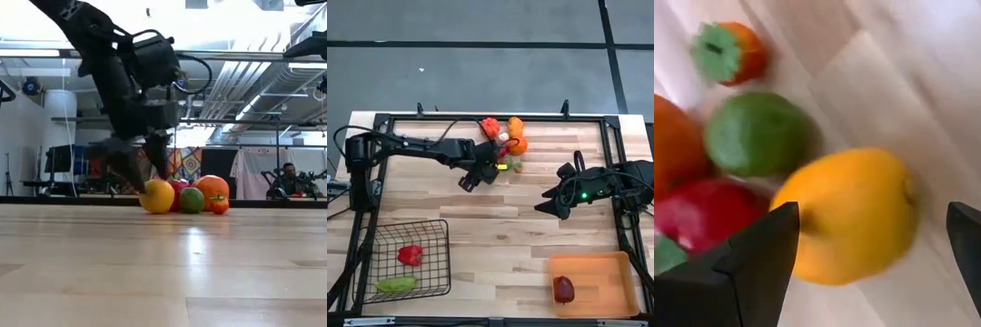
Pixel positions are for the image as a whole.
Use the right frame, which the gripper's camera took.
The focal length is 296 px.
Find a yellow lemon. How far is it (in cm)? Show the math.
Position in the image: (848, 214)
Edge pixels: (828, 155), (872, 275)
Size in the image = √((872 - 828)² + (275 - 155)²) = 128 px
Real size ≈ 5.2 cm
Distance = focal length × real size / size in the image = 296 × 5.2 / 128 = 12.0 cm
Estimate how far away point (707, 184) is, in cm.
15.9
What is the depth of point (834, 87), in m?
0.16
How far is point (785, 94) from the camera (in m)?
0.17
